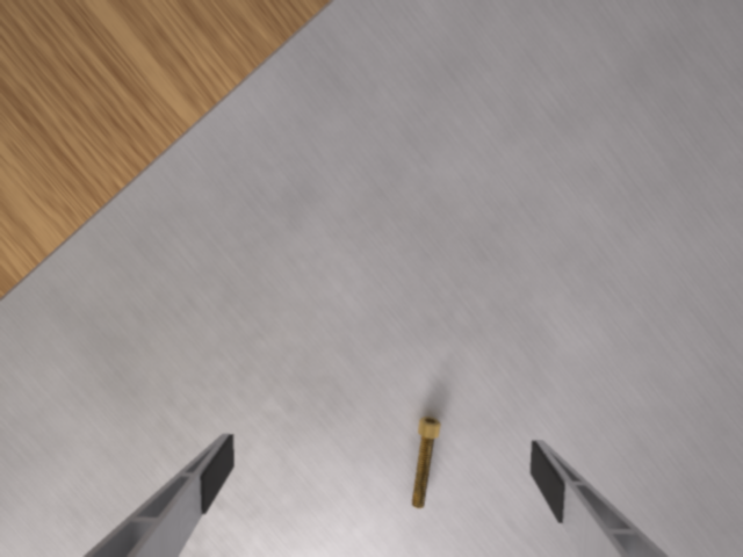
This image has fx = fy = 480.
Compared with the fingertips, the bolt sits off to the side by 1.9 cm to the right.
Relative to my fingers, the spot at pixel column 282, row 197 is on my left.
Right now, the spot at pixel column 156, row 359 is 11.0 cm from the gripper tips.
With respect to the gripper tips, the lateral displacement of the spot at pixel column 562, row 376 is 7.6 cm to the right.
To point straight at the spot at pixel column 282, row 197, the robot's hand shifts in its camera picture up.
